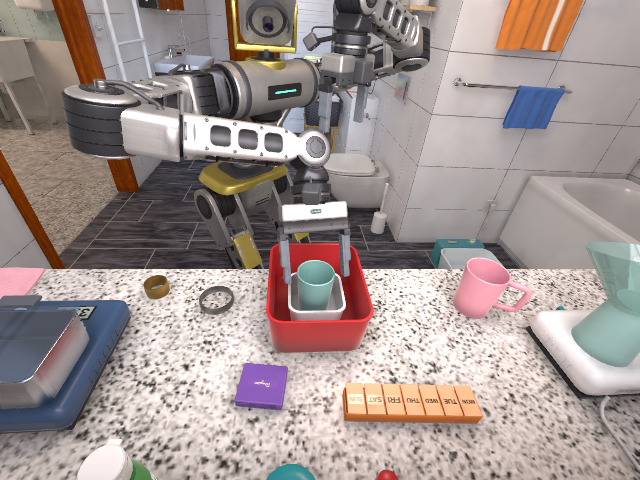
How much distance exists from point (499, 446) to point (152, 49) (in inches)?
142.27

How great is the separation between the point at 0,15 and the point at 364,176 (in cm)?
416.5

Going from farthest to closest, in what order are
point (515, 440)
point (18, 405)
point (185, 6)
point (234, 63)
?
point (185, 6)
point (234, 63)
point (515, 440)
point (18, 405)

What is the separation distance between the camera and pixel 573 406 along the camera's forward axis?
0.49m

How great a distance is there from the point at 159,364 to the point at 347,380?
303 millimetres

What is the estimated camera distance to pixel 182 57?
10.935 feet

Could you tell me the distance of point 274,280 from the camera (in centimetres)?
62.9

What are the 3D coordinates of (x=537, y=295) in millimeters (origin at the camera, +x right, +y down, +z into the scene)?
(489, 125, 689)

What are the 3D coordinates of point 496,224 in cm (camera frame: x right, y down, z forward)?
(126.4, -11.1, 219.4)

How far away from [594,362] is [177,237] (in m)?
2.12

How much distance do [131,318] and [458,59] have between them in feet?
5.84

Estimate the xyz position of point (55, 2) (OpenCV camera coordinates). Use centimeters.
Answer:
(-154.0, -138.3, 178.4)

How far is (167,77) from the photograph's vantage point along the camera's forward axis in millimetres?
571

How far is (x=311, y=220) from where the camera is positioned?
19.82 inches

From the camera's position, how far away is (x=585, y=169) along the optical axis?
1.99m

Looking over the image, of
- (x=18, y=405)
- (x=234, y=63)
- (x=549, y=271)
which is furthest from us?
(x=549, y=271)

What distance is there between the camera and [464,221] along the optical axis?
84.79 inches

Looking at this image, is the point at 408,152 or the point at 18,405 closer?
the point at 18,405

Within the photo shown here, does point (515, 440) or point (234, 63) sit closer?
point (515, 440)

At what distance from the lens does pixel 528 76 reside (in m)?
1.62

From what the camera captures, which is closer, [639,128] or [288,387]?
[288,387]

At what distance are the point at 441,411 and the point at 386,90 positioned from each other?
2.52 metres

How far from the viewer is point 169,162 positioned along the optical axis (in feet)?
9.95
